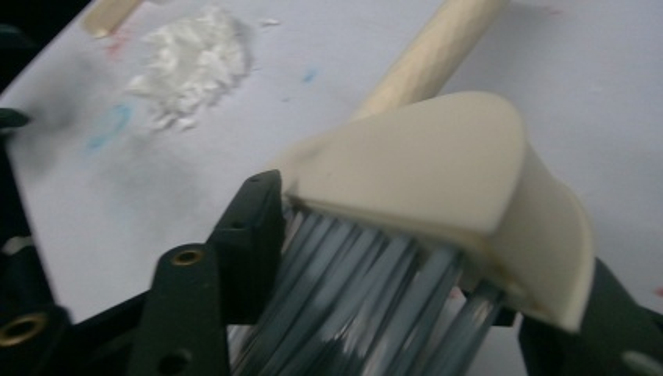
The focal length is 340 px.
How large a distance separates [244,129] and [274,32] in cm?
9.2

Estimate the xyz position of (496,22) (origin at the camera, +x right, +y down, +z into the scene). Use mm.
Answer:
(91, -91, 186)

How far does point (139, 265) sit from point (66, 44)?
0.412 m

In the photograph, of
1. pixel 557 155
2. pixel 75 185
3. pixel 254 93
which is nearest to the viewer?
pixel 557 155

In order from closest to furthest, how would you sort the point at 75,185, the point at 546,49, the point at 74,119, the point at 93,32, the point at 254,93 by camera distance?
the point at 546,49
the point at 254,93
the point at 75,185
the point at 74,119
the point at 93,32

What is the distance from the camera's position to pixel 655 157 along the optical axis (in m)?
0.129

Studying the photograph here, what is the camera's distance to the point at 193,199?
0.723 feet

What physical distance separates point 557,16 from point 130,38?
0.406m

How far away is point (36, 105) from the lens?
0.404 meters

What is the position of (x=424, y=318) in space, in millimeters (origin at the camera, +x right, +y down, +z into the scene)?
(17, 24, 63)

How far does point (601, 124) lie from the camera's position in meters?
0.142

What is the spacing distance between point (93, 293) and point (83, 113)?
0.697ft

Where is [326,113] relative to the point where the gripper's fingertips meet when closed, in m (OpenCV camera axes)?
(-0.012, -0.052, 0.095)

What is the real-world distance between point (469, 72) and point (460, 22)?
0.042m

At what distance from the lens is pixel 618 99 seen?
144mm

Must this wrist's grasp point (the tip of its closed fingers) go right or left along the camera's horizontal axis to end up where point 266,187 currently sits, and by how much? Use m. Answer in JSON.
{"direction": "left", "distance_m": 0.026}

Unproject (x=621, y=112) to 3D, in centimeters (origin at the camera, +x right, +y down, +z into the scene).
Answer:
(12.1, -3.2, 14.1)

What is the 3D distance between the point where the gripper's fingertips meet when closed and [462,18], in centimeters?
9.6

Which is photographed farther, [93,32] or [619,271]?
[93,32]

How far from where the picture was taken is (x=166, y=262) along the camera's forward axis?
69mm

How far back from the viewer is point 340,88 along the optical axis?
0.212 metres

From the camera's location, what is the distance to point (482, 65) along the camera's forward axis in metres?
0.178

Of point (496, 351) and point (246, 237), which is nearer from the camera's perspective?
point (246, 237)

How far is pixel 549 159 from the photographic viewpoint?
0.473 ft

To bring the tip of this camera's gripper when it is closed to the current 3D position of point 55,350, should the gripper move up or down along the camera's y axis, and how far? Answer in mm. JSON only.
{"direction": "down", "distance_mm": 19}

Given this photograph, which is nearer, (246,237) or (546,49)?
(246,237)

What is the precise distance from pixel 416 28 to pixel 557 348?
0.197 m
